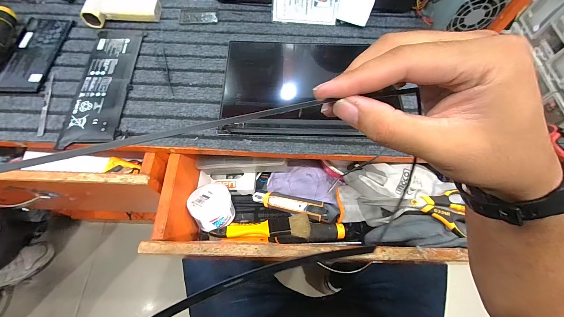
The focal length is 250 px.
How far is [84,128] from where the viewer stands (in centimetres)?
41.5

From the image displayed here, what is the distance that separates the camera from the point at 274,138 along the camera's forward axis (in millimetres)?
421

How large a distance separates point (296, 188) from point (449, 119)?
1.324 ft

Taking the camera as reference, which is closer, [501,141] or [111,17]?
[501,141]

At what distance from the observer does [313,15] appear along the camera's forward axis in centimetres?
52.9

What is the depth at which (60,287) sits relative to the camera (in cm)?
101.2

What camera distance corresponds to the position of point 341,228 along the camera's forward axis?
48.3cm

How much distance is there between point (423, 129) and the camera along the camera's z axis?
5.24 inches

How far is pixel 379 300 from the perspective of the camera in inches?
18.80

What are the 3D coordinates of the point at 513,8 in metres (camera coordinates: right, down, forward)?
(0.409, -0.265, 0.444)

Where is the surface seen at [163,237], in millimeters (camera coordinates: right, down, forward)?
(-180, 119, 382)

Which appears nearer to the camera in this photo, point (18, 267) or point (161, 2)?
point (161, 2)

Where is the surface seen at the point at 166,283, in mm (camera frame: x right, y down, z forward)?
(-415, 449, 904)

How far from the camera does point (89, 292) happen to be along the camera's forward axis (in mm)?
998

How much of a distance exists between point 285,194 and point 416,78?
1.354ft

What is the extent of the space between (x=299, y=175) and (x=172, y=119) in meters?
0.267

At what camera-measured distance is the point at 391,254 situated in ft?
1.154

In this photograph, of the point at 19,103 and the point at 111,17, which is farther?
the point at 111,17

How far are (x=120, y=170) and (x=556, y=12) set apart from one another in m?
1.325

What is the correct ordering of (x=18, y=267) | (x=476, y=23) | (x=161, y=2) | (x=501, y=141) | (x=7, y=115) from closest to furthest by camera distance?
1. (x=501, y=141)
2. (x=7, y=115)
3. (x=476, y=23)
4. (x=161, y=2)
5. (x=18, y=267)

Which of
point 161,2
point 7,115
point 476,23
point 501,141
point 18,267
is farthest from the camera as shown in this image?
point 18,267

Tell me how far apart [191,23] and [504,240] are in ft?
1.988

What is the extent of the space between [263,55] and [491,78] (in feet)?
1.444
